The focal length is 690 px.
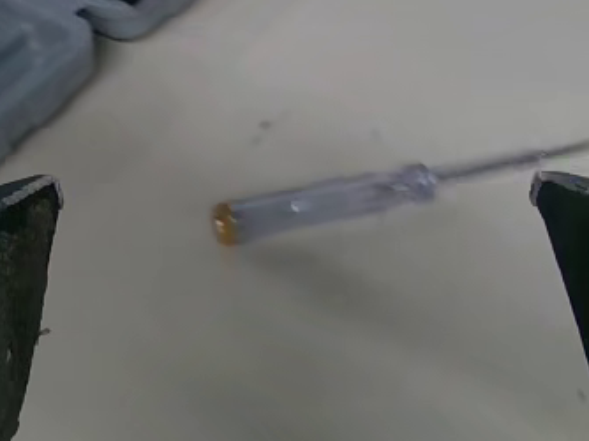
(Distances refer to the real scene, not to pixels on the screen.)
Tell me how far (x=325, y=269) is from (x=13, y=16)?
0.159 m

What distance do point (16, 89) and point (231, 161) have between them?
79 millimetres

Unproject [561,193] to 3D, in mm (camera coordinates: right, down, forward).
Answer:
(37, -4, 98)

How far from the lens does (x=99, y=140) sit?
0.232 meters

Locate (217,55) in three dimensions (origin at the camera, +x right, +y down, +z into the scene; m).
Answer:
(-0.029, -0.063, 0.257)

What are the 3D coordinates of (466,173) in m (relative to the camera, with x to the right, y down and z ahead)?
(0.054, -0.015, 0.221)

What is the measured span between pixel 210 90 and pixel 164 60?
2.5 centimetres

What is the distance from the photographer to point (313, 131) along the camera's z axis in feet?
0.767

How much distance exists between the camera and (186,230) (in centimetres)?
21.1

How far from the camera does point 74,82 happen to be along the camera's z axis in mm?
240

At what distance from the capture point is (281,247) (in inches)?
8.13

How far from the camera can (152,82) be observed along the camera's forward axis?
249mm

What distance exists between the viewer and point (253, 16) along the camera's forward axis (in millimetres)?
271

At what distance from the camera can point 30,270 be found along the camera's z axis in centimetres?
8.8

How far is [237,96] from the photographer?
24.4 centimetres
